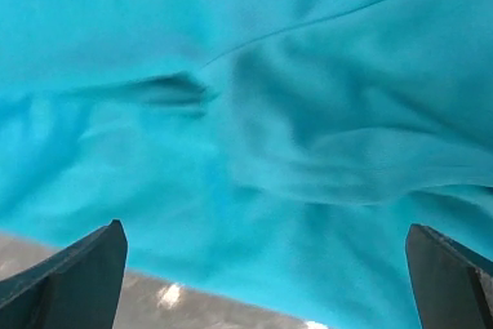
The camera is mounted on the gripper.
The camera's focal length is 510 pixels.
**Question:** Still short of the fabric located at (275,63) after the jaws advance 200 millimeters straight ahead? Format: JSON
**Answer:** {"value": false}

